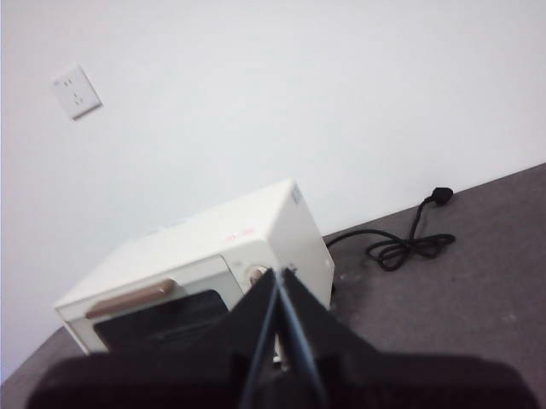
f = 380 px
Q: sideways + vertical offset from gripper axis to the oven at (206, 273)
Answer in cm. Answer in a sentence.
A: The alignment correction needed for the oven at (206, 273) in the end effector's frame is 9.2 cm left and 18.3 cm down.
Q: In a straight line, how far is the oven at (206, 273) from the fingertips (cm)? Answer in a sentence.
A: The fingertips are 36.5 cm from the oven at (206, 273).
